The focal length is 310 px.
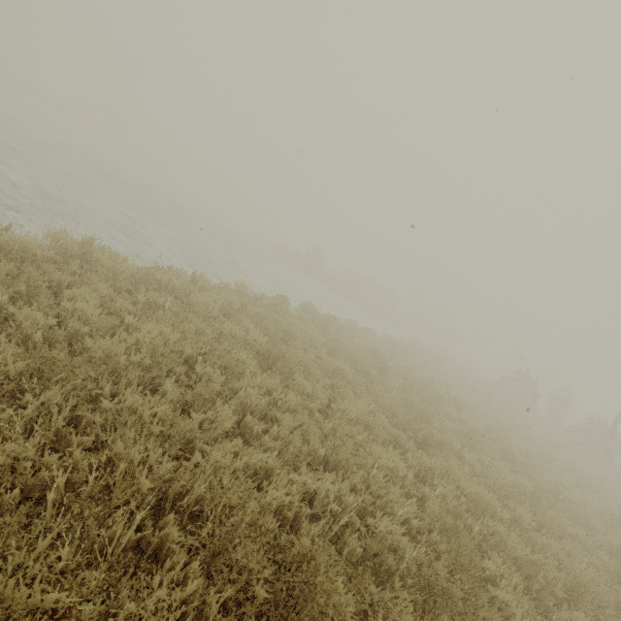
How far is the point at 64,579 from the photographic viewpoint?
2102 millimetres

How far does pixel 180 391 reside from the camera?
3.98m

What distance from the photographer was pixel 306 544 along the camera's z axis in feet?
9.73

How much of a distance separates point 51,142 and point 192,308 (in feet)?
61.9

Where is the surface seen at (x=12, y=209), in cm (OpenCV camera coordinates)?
(-691, -235, 719)

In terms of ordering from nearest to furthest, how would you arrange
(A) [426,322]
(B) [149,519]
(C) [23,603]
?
(C) [23,603], (B) [149,519], (A) [426,322]

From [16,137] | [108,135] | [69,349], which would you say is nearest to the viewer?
[69,349]

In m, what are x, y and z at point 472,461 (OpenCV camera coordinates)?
(4.01, 3.75, 7.71)

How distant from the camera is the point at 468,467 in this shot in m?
6.84

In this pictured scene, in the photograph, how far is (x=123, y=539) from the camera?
90.1 inches

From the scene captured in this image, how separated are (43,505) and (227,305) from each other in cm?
615

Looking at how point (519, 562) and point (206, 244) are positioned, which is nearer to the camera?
point (519, 562)

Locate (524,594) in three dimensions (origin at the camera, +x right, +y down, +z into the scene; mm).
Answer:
(2950, 3913, 4281)

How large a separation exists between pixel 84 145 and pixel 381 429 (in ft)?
103

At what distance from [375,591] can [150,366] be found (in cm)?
370

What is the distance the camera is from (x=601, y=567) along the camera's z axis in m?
6.12

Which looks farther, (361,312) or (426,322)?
(426,322)

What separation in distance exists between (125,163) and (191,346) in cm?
3259

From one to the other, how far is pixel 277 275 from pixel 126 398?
17.3 m

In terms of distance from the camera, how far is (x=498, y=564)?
4.56 m

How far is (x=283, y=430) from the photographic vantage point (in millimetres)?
4367

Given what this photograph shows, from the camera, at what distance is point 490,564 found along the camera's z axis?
175 inches

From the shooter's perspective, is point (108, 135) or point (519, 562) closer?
point (519, 562)
